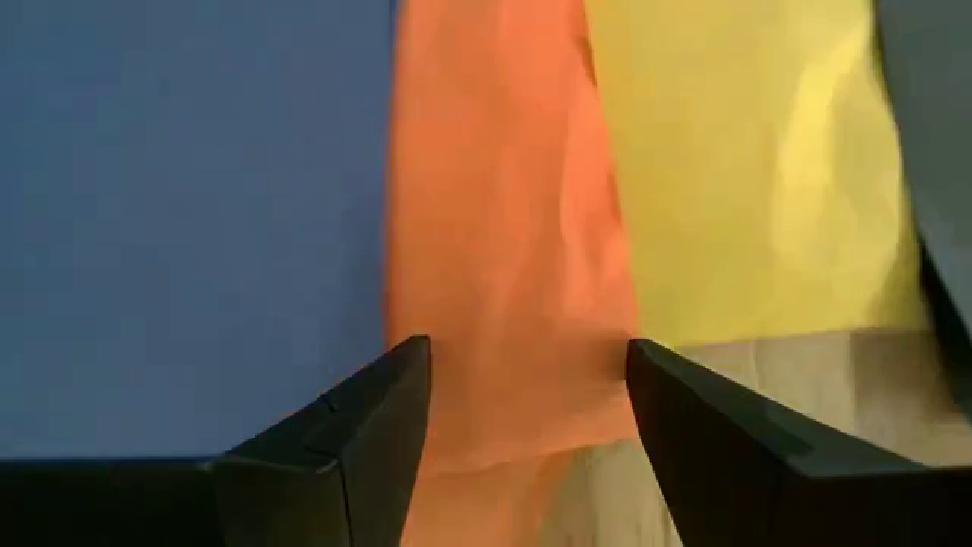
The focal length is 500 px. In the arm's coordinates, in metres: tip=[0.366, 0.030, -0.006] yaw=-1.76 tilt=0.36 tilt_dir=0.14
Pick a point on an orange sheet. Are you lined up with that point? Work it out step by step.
Orange sheet: at (511, 274)
Going straight down, the gripper lands at: (534, 359)
Gap right in the image ≈ -0.005 m
Gap up in the image ≈ 0.018 m
Image right, in the arm's axes = (cos(yaw), sin(yaw)) = (cos(-1.76), sin(-1.76)) = (-0.188, -0.982)
Image up, in the arm's axes = (-sin(yaw), cos(yaw)) = (0.982, -0.188)
Move = gap right × image right + gap up × image up = -0.005 × (-0.188, -0.982) + 0.018 × (0.982, -0.188) = (0.019, 0.002) m
Goal = tip + move = (0.366, 0.030) + (0.019, 0.002) = (0.385, 0.032) m
Length of the move = √(0.019² + 0.002²) = 0.019 m
Lined up (within 0.02 m)? 0.019 < 0.02, so yes
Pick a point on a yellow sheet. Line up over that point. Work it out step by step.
Yellow sheet: at (764, 204)
Going straight down, the gripper lands at: (534, 359)
Gap right in the image ≈ 0.049 m
Gap up in the image ≈ 0.034 m
Image right, in the arm's axes = (cos(yaw), sin(yaw)) = (cos(-1.76), sin(-1.76)) = (-0.188, -0.982)
Image up, in the arm's axes = (-sin(yaw), cos(yaw)) = (0.982, -0.188)
Move = gap right × image right + gap up × image up = 0.049 × (-0.188, -0.982) + 0.034 × (0.982, -0.188) = (0.024, -0.055) m
Goal = tip + move = (0.366, 0.030) + (0.024, -0.055) = (0.390, -0.025) m
Length of the move = √(0.024² + (-0.055)²) = 0.060 m
Lined up before the move (within 0.02 m)? 0.060 ≥ 0.02, so no
